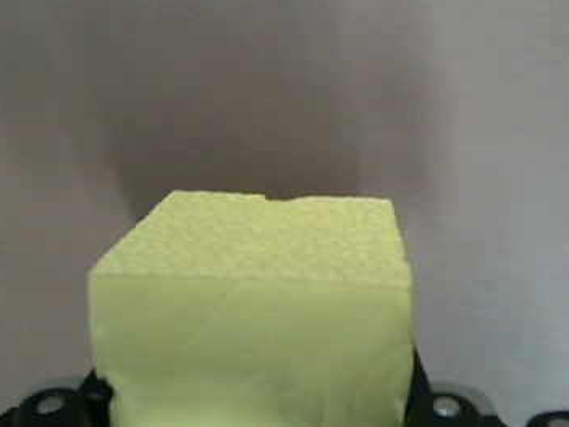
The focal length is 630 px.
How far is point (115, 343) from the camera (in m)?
0.11
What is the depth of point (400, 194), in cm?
18.9
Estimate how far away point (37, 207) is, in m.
0.20
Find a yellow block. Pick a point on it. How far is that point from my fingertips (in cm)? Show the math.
Where the fingertips would meet: pixel (269, 368), depth ≈ 16.4 cm
Yellow block: pixel (251, 317), depth ≈ 11.2 cm
Forward = object depth − fingertip depth = 11.2 − 16.4 = -5.2 cm
Right of the fingertips ≈ 0.0 cm
Down from the fingertips ≈ -2.9 cm
Distance = √(forward² + right² + down²) = √((-5.2)² + 0.0² + (-2.9)²) = 6.0 cm
